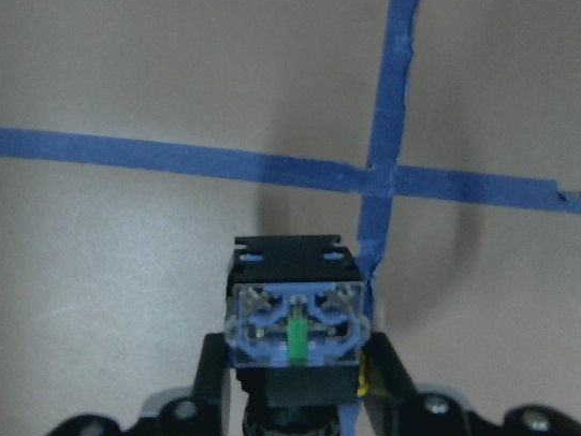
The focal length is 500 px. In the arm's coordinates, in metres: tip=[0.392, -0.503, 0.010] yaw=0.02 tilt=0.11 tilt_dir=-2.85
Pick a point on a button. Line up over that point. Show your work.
Button: pixel (295, 323)
Spot straight below the gripper: (294, 362)
Gap right in the picture ≈ 0.001 m
Gap up in the picture ≈ 0.023 m
Picture right, in the arm's axes = (cos(yaw), sin(yaw)) = (cos(0.02), sin(0.02)) = (1.000, 0.020)
Picture up, in the arm's axes = (-sin(yaw), cos(yaw)) = (-0.020, 1.000)
Move = gap right × picture right + gap up × picture up = 0.001 × (1.000, 0.020) + 0.023 × (-0.020, 1.000) = (0.001, 0.023) m
Target = tip + move = (0.392, -0.503) + (0.001, 0.023) = (0.393, -0.480) m
Length of the move = √(0.001² + 0.023²) = 0.023 m
Lined up to begin with (within 0.02 m)? 0.023 ≥ 0.02, so no
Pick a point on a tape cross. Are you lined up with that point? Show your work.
Tape cross: pixel (381, 182)
Spot straight below the gripper: (294, 362)
Gap right in the picture ≈ 0.028 m
Gap up in the picture ≈ 0.057 m
Picture right, in the arm's axes = (cos(yaw), sin(yaw)) = (cos(0.02), sin(0.02)) = (1.000, 0.020)
Picture up, in the arm's axes = (-sin(yaw), cos(yaw)) = (-0.020, 1.000)
Move = gap right × picture right + gap up × picture up = 0.028 × (1.000, 0.020) + 0.057 × (-0.020, 1.000) = (0.027, 0.058) m
Target = tip + move = (0.392, -0.503) + (0.027, 0.058) = (0.419, -0.445) m
Length of the move = √(0.027² + 0.058²) = 0.064 m
Lined up (within 0.02 m)? 0.064 ≥ 0.02, so no
